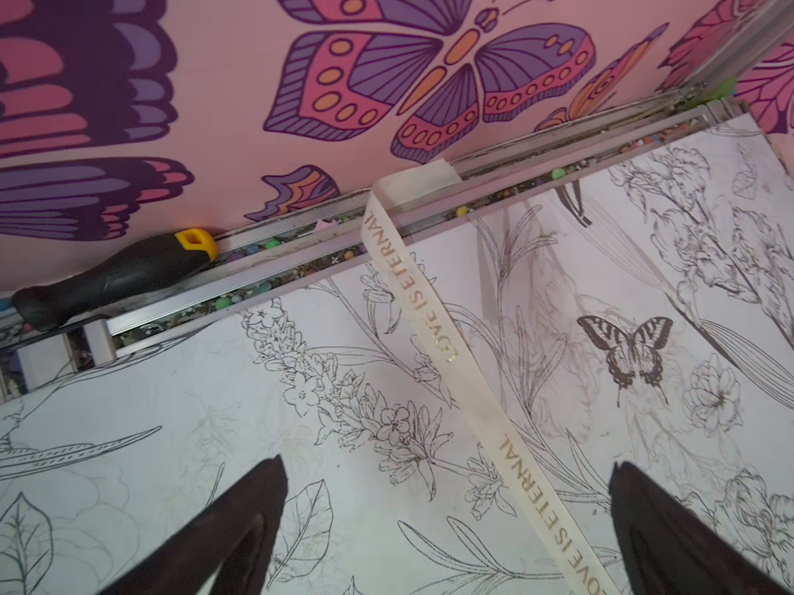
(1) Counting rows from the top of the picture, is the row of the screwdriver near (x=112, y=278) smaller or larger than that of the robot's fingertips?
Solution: Smaller
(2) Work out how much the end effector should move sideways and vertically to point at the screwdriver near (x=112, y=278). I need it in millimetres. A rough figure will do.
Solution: Left: 194 millimetres, up: 5 millimetres
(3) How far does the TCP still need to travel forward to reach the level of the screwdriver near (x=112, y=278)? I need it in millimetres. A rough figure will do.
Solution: About 120 millimetres
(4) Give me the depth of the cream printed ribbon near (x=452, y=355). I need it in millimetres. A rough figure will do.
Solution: About 224 millimetres
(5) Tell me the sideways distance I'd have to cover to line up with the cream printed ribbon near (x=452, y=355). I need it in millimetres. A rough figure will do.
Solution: Right: 6 millimetres
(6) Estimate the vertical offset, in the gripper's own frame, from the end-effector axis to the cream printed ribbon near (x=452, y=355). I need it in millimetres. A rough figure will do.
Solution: Down: 49 millimetres
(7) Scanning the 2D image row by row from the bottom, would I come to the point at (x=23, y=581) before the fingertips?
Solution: Yes
